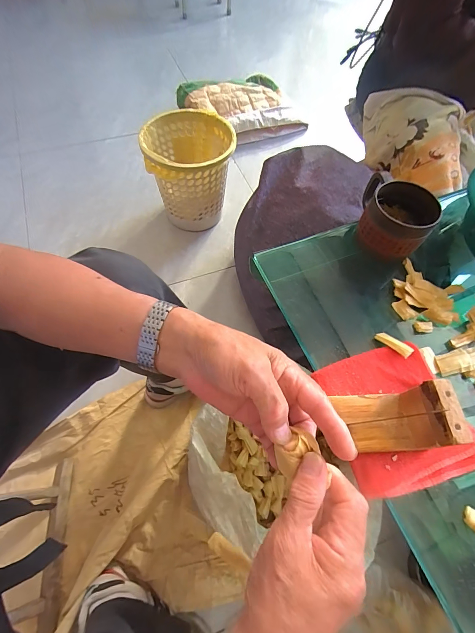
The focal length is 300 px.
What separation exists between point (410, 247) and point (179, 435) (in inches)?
23.39

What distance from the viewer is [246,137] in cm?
125.4

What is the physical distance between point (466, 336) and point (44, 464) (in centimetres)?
85.6

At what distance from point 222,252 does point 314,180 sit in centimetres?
38.1

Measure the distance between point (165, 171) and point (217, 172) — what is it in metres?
0.142

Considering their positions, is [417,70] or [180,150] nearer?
[417,70]

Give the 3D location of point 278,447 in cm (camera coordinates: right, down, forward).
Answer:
(3.2, 10.3, 23.9)

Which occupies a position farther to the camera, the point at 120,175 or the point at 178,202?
the point at 120,175

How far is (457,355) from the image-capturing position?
0.393 metres

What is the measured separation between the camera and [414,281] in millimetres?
452

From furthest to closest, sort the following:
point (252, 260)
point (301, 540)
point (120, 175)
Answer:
point (120, 175) → point (252, 260) → point (301, 540)

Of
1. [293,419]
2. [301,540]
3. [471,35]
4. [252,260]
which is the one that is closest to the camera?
[301,540]

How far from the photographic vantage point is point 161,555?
613mm

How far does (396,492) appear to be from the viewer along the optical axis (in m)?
0.322

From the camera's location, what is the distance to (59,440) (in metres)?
0.696

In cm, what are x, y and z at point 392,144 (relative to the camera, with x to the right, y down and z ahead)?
(39.2, -43.4, 76.3)

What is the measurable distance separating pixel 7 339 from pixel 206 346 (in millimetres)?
299

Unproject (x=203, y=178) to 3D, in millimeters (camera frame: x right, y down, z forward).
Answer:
(-92, -375, 822)

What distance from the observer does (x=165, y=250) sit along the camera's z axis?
3.383ft

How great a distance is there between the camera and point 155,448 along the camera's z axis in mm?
705

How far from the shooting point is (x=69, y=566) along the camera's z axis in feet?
2.025

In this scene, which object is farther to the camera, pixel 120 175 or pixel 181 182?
pixel 120 175

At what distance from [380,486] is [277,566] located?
0.582ft
